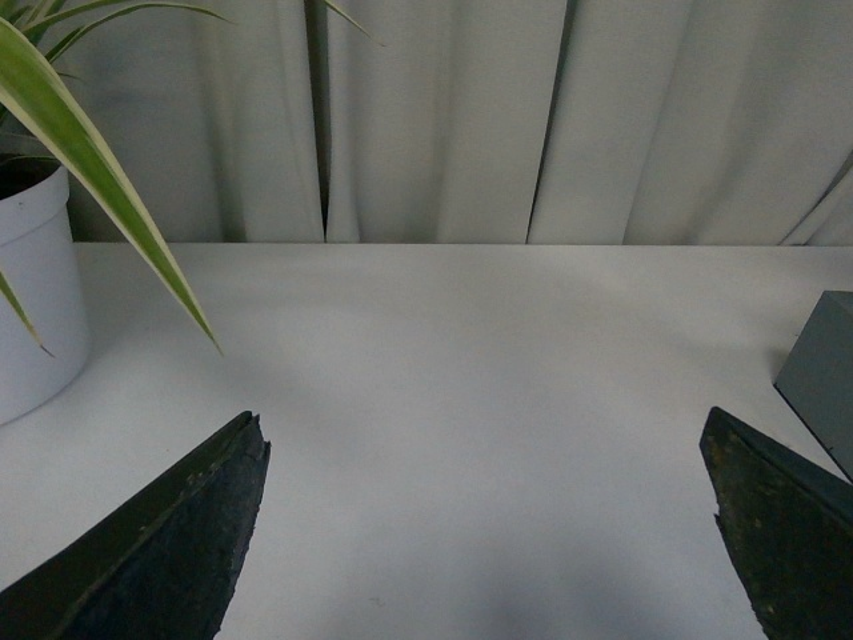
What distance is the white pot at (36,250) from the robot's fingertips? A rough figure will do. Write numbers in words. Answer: thirty centimetres
